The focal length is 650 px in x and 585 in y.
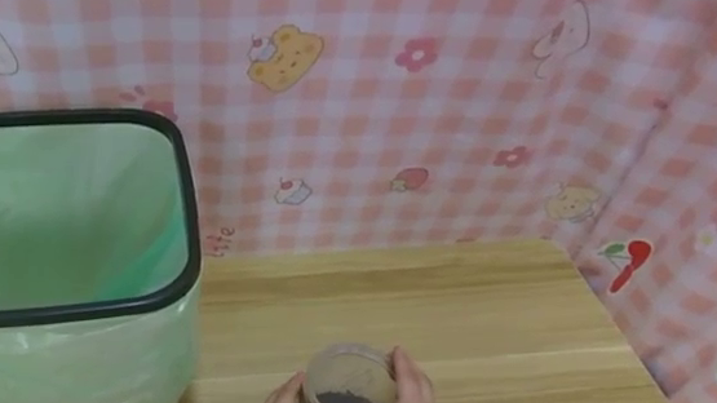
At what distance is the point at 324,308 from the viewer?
73.7 cm

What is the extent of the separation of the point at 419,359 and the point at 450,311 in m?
0.077

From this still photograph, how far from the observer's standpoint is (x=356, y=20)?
0.561 meters

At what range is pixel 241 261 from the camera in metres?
0.756

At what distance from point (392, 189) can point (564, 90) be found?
19.2 cm

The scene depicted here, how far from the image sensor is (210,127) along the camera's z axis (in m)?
0.604

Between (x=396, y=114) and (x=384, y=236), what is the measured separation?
0.652 ft

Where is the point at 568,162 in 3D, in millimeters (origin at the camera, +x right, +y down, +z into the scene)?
(218, -43, 762)

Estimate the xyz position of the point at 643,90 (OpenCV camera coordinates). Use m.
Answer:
(0.254, -0.111, 0.675)

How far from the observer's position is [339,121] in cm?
64.0

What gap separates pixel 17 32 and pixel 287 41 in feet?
0.720

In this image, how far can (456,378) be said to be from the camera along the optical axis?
2.257ft

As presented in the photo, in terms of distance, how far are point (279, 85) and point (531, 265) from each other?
0.415m

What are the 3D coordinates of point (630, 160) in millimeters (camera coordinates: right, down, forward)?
(267, -43, 731)

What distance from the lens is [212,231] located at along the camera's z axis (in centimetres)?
71.7

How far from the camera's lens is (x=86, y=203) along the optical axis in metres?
0.508

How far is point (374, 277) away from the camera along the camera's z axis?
0.769m
